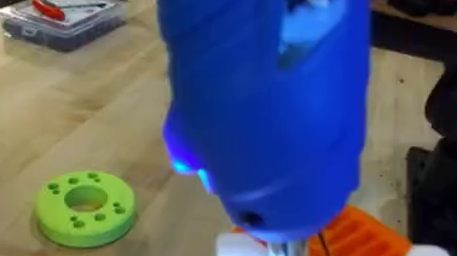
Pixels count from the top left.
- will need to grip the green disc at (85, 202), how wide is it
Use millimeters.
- Best guess: 84 millimeters.
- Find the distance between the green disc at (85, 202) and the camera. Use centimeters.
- Estimated at 41.3 centimeters.
